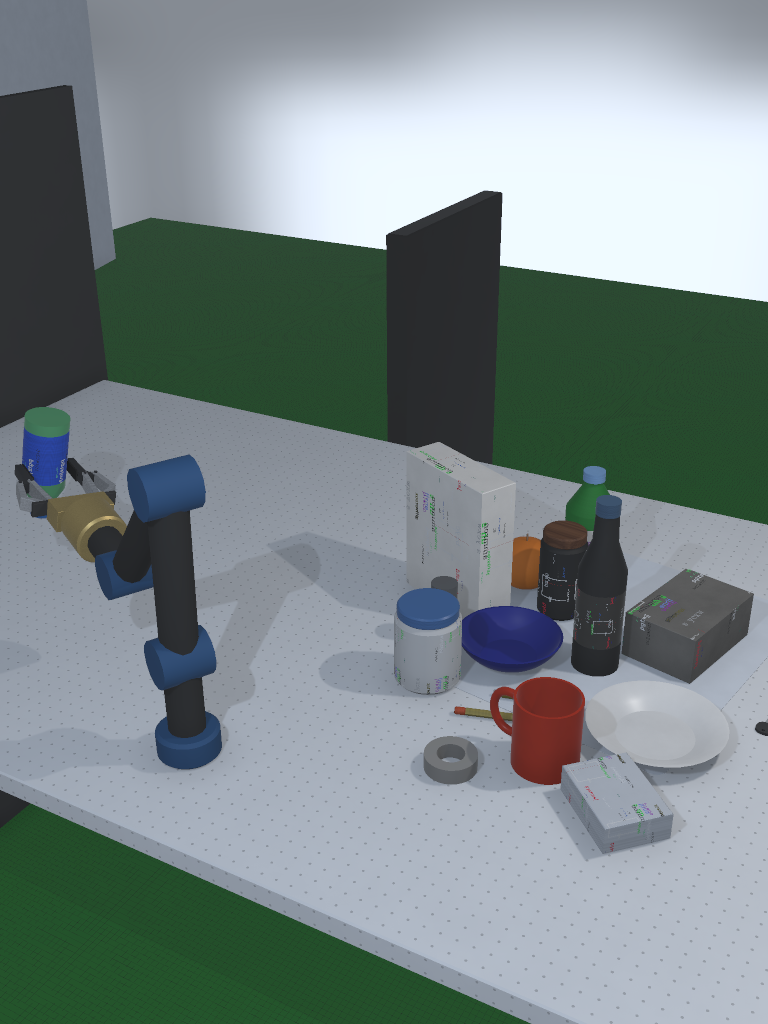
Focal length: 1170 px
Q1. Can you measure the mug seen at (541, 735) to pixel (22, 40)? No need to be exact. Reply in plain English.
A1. Approximately 17 ft.

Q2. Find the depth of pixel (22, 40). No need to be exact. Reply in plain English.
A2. Looks like 18 ft.

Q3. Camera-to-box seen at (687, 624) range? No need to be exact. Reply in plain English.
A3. Close to 5 ft.

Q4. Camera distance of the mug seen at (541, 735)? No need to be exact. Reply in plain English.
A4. Maybe 4 ft.

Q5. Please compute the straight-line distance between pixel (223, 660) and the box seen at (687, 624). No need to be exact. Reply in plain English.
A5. 2 ft

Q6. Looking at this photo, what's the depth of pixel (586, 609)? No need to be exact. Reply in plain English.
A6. I'd estimate 5 ft.

